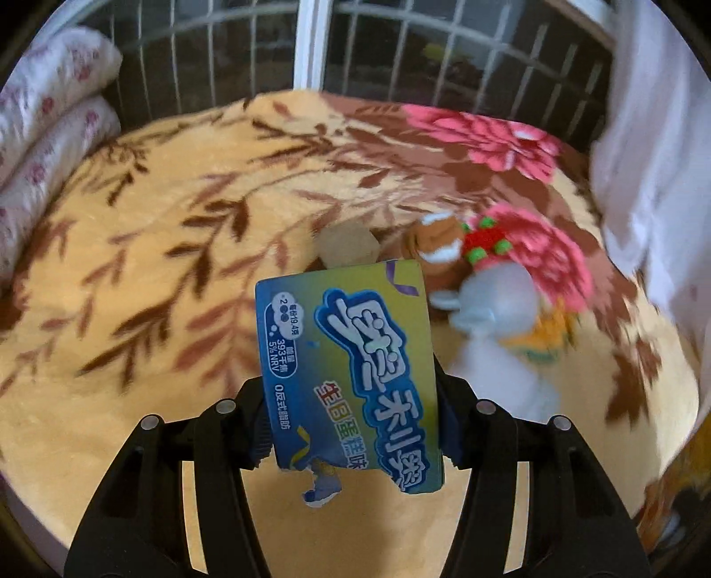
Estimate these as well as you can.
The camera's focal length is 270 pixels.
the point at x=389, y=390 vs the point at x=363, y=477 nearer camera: The point at x=389, y=390
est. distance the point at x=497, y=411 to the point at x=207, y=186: 32.4 cm
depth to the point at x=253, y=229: 23.4 cm
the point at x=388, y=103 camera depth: 44.5 cm
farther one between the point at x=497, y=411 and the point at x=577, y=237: The point at x=577, y=237
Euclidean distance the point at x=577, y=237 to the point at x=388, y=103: 41.7 cm
